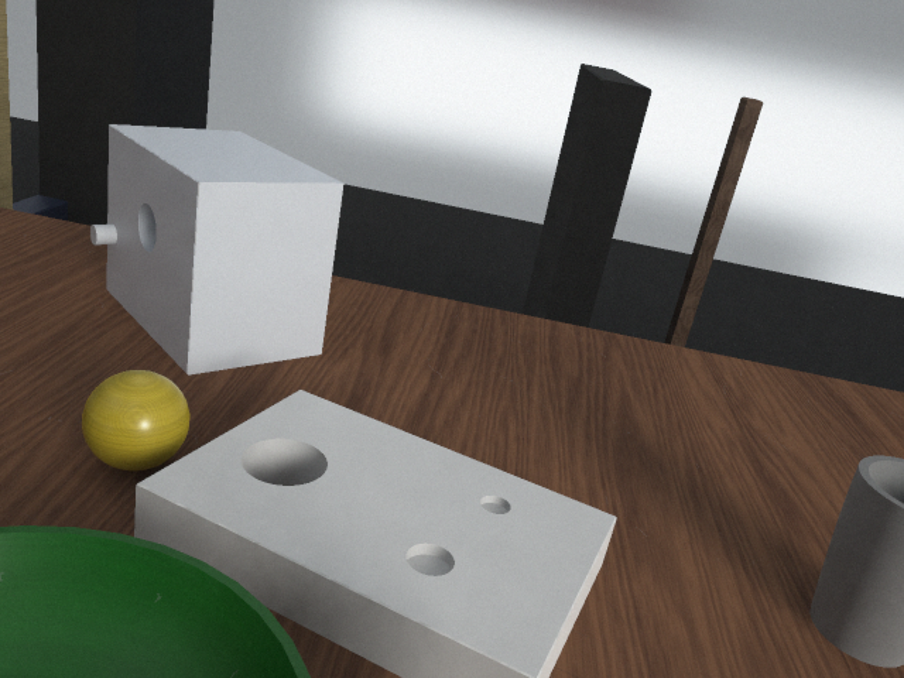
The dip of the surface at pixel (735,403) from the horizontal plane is 0°.
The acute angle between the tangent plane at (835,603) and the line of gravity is 6°.
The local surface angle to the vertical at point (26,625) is 47°.
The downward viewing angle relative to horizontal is 22°.
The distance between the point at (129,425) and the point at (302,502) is 7 centimeters.
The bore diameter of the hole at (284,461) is 3 centimeters.
